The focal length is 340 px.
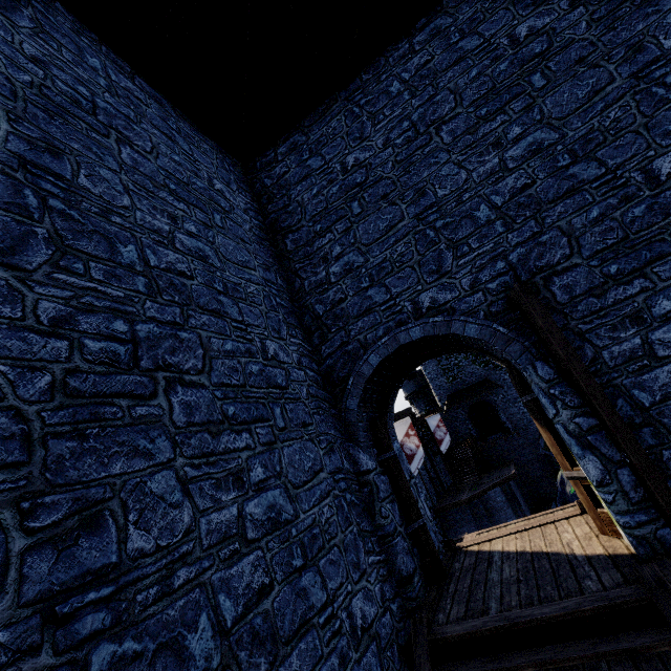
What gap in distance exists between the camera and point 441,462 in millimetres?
33781

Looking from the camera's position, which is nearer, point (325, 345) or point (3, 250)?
point (3, 250)

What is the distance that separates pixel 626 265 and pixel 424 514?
5.38 metres

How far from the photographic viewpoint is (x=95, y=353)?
2.72 meters

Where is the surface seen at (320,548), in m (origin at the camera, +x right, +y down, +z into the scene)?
(-0.18, 2.47, 3.88)

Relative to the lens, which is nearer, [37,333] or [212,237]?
[37,333]

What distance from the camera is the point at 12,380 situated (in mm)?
2162

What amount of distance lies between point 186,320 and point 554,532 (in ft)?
21.4

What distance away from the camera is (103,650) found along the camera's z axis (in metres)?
1.91

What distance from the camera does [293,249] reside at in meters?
7.14

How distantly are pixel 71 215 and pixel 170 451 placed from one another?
241 cm

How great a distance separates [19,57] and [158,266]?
2.60 m

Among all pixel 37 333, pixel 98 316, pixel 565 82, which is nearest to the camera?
pixel 37 333

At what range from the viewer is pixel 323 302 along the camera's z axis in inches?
260

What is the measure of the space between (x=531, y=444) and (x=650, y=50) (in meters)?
33.4

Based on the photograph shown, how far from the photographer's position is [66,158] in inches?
137

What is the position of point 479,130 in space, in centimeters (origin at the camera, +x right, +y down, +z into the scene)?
(249, -354, 579)

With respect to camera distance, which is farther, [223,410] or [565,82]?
[565,82]

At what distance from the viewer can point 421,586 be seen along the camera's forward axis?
5066 millimetres

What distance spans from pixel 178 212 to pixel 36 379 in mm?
3237

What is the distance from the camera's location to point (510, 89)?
568cm

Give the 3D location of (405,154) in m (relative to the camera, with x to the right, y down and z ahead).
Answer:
(1.32, -3.42, 6.35)

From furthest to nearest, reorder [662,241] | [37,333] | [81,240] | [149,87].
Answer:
1. [149,87]
2. [662,241]
3. [81,240]
4. [37,333]
